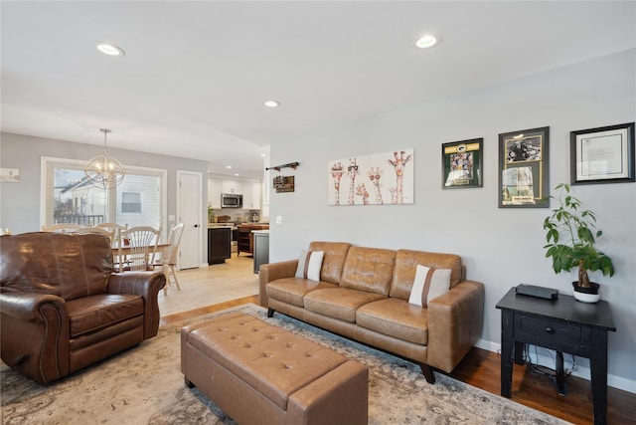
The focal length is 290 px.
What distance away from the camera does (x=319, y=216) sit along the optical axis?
401 centimetres

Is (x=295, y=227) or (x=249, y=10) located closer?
(x=249, y=10)

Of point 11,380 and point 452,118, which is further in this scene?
point 452,118

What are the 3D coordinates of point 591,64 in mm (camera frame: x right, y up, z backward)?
(2052, 1110, -2203)

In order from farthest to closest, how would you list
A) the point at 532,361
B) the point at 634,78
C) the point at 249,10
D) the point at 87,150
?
the point at 87,150, the point at 532,361, the point at 634,78, the point at 249,10

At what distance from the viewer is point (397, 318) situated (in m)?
2.26

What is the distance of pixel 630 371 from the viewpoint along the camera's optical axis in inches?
80.5

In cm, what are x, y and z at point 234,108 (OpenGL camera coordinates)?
(-94, 115, -328)

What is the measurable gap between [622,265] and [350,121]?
2800 mm

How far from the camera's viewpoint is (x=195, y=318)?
3443 millimetres

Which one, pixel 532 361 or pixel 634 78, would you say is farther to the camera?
pixel 532 361

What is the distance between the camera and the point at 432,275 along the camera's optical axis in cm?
250

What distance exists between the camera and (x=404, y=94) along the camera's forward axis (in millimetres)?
2854

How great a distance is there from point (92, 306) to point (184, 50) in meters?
2.07

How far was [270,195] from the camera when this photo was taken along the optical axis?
15.4 ft

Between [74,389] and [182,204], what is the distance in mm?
4704

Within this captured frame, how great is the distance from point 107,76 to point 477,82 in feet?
10.5

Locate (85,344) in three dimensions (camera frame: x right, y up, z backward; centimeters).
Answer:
(-173, -99, -219)

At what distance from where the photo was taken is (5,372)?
7.25 feet

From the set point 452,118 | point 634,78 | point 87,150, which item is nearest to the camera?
point 634,78

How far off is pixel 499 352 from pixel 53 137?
661 cm

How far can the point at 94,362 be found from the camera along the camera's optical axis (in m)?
2.32

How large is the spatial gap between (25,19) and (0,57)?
0.76m
